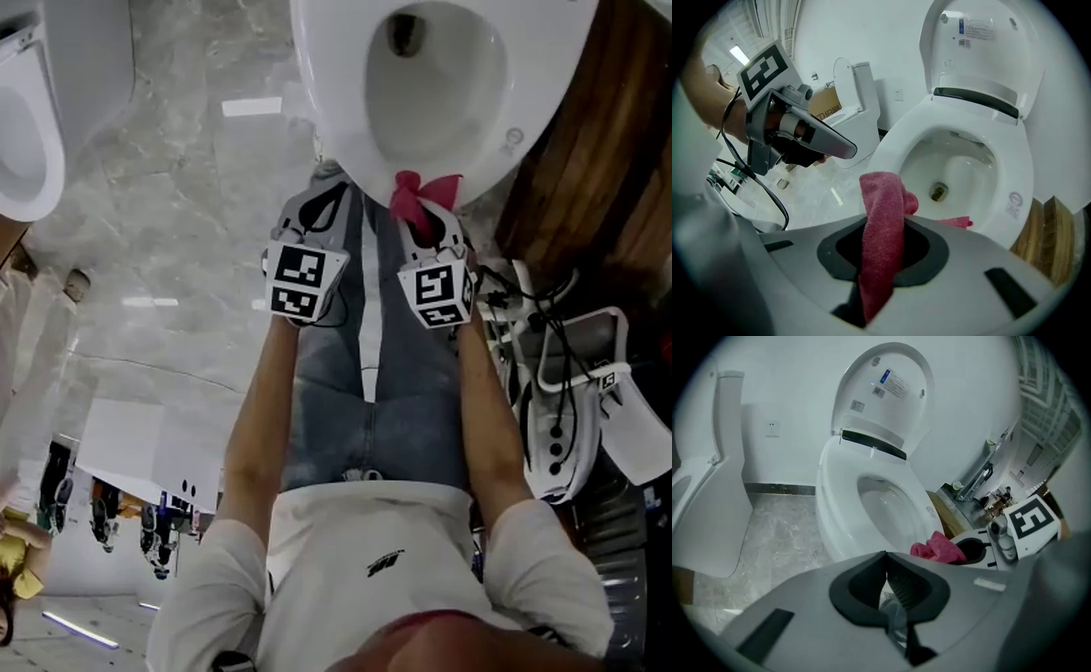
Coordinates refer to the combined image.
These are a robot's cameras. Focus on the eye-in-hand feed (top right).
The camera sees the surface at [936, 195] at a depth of 43.3 centimeters.
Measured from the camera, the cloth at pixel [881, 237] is 6.4 centimeters away.
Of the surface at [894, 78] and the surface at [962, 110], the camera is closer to the surface at [962, 110].
